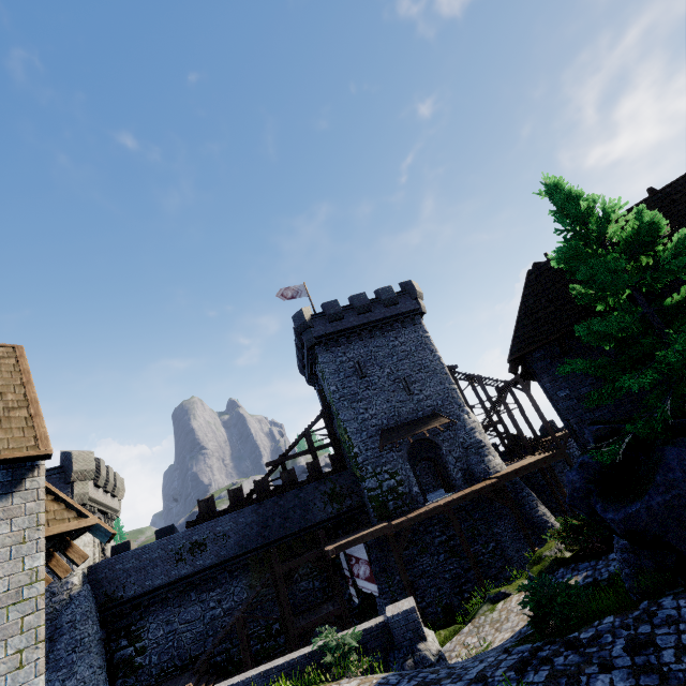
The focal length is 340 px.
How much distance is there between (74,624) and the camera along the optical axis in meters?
18.5

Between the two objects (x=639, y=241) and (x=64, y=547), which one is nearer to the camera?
(x=64, y=547)

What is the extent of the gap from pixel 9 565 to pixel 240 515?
21.0 m

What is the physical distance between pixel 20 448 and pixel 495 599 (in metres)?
17.4

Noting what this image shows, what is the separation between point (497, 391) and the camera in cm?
3450

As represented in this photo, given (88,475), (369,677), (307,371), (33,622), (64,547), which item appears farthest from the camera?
(307,371)

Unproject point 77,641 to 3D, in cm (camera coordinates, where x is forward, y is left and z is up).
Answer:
(1820, 1408, -1584)

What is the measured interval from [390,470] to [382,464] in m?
0.70

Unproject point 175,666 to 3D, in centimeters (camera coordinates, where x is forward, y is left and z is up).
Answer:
(2006, 981, -1890)

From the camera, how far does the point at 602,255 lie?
26.0 feet

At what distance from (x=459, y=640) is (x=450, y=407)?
610 inches

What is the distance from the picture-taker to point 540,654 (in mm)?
6641

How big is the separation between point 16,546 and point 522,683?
7.91m

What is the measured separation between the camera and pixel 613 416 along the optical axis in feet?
34.7

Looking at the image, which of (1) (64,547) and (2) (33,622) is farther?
(1) (64,547)

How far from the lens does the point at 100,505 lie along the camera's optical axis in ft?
80.6

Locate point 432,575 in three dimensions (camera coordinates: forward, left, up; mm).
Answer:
(21062, -5496, -14250)

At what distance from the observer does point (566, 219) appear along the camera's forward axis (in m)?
9.60

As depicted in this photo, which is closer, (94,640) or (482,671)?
(482,671)

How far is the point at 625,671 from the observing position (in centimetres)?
524

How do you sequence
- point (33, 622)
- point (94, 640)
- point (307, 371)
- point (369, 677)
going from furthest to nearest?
point (307, 371) > point (94, 640) > point (369, 677) > point (33, 622)

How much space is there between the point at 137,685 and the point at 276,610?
8.10m

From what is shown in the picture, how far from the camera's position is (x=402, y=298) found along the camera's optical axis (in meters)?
30.5
